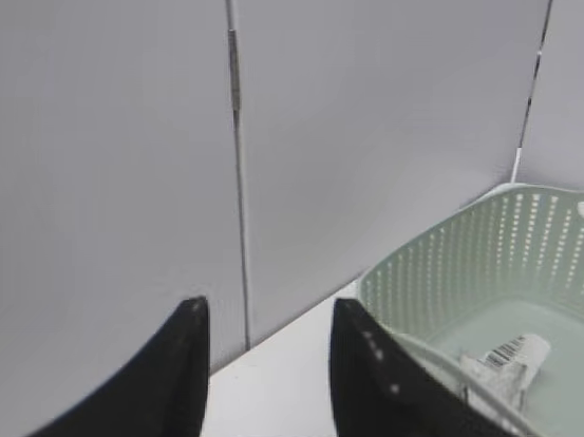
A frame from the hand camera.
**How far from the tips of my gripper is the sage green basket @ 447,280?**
roughly 292 millimetres

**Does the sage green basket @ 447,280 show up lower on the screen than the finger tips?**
no

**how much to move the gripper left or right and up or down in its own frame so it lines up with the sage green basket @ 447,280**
right 134 millimetres, then down 116 millimetres

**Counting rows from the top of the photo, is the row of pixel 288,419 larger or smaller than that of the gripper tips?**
larger

